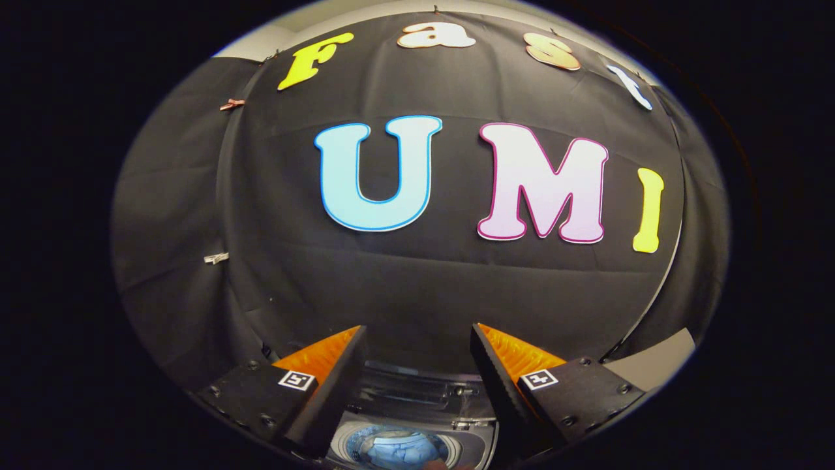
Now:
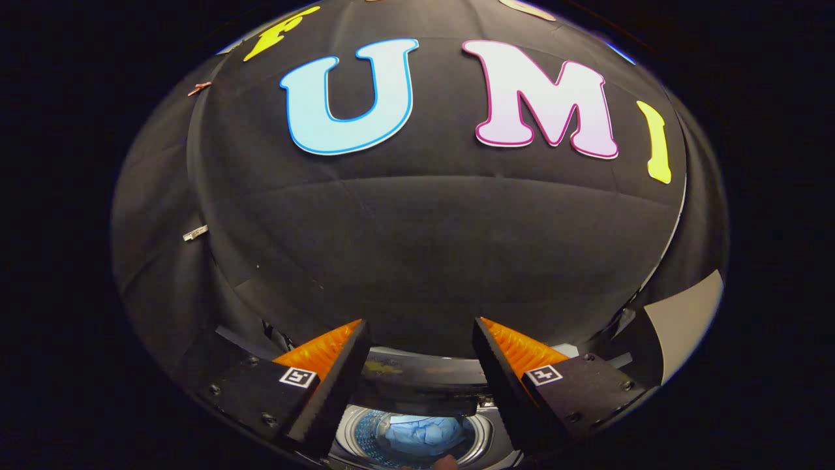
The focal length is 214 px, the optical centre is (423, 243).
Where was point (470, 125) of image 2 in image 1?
[474, 220]
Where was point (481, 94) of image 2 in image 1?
[487, 188]
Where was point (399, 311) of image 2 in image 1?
[400, 351]
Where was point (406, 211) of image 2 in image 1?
[417, 280]
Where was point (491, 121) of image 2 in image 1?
[492, 217]
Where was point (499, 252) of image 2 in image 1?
[483, 314]
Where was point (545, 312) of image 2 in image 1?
hidden
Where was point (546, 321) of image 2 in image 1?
hidden
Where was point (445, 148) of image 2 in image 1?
[451, 237]
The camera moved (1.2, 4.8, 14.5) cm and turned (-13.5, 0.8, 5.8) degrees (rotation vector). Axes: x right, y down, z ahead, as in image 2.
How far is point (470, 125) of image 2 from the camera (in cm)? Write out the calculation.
Same point in image 1: (474, 220)
Lens distortion: too large to triangulate
Depth ~ 30.6 cm
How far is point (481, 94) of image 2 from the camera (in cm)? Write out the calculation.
Same point in image 1: (487, 188)
Lens distortion: too large to triangulate
Depth ~ 27.2 cm
